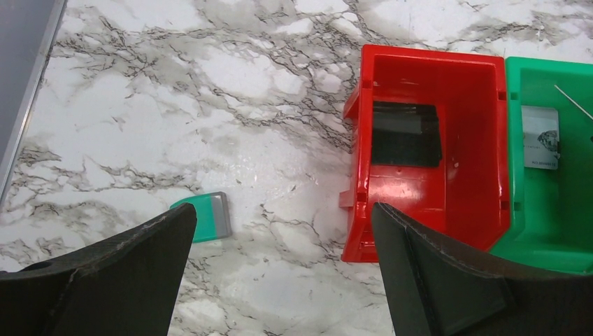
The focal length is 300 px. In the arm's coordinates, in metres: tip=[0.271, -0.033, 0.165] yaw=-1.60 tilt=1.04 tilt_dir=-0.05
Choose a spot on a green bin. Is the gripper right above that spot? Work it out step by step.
Green bin: pixel (561, 183)
Where the gripper would land: (284, 217)
Gap right in the picture: about 0.284 m
Gap up in the picture: about 0.032 m
Picture right, in the arm's axes = (cos(yaw), sin(yaw)) = (cos(-1.60), sin(-1.60)) = (-0.029, -1.000)
Picture up, in the arm's axes = (-sin(yaw), cos(yaw)) = (1.000, -0.029)
Move = gap right * picture right + gap up * picture up = 0.284 * (-0.029, -1.000) + 0.032 * (1.000, -0.029) = (0.024, -0.285) m
Goal = tip + move = (0.271, -0.033) + (0.024, -0.285) = (0.295, -0.318) m
Distance to move = sqrt(0.024^2 + (-0.285)^2) = 0.286 m
Lined up (within 0.02 m)? 0.286 >= 0.02, so no
